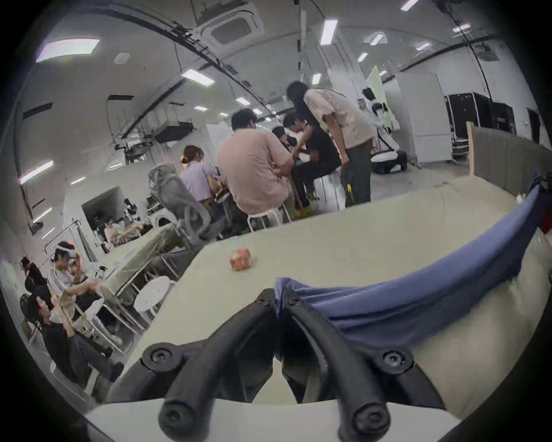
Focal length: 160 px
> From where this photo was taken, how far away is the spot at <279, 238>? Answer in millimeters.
Its depth is about 775 mm.
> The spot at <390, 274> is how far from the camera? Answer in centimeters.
The camera is 37.8 cm from the spot at <390, 274>.
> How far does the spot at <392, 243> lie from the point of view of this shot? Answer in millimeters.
I'd say 475 mm.
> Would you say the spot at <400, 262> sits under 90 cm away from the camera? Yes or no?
Yes
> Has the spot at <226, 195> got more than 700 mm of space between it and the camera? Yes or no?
Yes
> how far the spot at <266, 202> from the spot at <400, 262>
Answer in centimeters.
Best guess: 98.8 cm.
